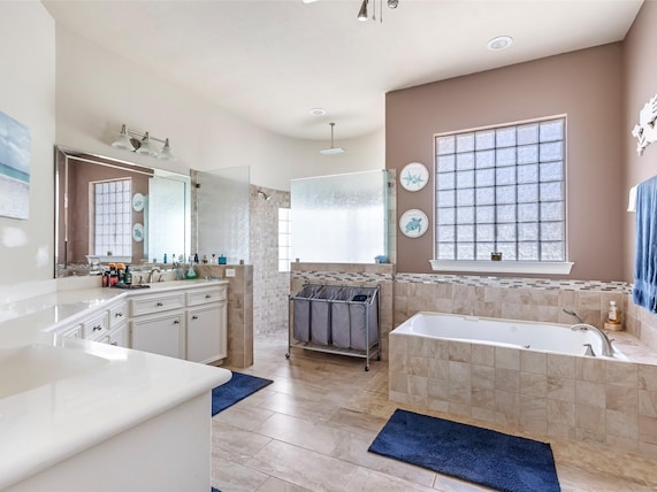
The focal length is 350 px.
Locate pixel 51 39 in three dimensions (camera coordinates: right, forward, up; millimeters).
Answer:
(-2102, 2707, 1567)

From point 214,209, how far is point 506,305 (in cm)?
327

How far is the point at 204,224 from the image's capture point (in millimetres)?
4134

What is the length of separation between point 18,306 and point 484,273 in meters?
3.66

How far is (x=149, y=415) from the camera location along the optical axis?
2.41 ft

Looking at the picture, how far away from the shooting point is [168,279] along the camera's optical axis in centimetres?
372

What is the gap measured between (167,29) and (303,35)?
110 cm

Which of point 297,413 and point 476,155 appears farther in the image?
point 476,155

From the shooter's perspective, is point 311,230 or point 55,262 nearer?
point 55,262

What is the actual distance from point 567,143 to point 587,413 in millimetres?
2314

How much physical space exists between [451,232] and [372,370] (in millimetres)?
1656

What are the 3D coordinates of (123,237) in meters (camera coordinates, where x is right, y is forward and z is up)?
(-1.92, 3.35, 0.08)

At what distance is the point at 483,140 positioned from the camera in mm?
3641

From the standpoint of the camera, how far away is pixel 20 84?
234cm

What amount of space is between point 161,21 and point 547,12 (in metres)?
2.96

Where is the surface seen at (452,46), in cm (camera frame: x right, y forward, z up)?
(110, 312, 176)

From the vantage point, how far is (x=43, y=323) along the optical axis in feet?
5.22

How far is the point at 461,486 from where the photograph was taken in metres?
1.86

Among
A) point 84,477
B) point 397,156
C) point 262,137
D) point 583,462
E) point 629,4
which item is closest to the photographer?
point 84,477

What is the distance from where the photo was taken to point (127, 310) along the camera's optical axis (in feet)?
9.25

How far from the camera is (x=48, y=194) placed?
2.69m

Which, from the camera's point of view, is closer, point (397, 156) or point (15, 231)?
point (15, 231)

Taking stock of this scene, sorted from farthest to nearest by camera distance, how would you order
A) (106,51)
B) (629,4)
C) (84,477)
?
(106,51)
(629,4)
(84,477)
